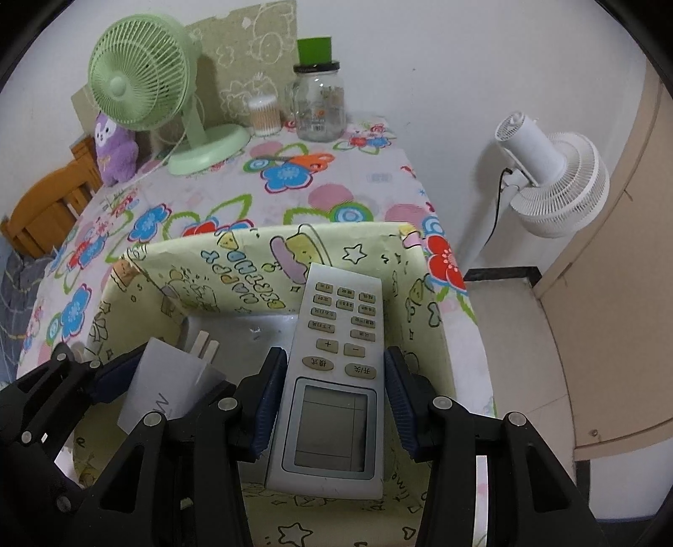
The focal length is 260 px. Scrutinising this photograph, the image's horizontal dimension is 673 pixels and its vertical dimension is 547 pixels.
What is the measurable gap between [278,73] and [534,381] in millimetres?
1320

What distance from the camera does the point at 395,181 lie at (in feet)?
1.030

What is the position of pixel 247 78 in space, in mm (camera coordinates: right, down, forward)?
(-174, -418, 371)

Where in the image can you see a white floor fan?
[547,177]

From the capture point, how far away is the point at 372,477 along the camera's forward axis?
0.254 ft

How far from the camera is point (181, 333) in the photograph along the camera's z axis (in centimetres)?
19.3

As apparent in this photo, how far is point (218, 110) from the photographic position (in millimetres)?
419

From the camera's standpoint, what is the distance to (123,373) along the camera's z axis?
3.61 inches

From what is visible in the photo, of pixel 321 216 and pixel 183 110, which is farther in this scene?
pixel 183 110

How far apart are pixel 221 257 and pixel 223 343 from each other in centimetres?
7.8

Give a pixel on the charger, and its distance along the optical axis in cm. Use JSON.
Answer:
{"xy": [168, 383], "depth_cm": 9.7}

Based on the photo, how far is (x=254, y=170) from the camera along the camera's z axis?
34.5 centimetres

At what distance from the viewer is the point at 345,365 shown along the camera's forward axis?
0.108 meters

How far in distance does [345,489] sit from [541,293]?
1.329 m

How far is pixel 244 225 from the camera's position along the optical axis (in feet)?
0.917

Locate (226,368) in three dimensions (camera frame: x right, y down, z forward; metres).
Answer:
(-0.081, 0.060, 0.177)

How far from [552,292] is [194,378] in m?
1.323

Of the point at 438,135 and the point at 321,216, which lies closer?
the point at 321,216

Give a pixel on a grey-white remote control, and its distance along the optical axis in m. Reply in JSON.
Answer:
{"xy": [337, 379], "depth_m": 0.103}

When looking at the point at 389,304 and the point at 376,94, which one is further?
the point at 376,94
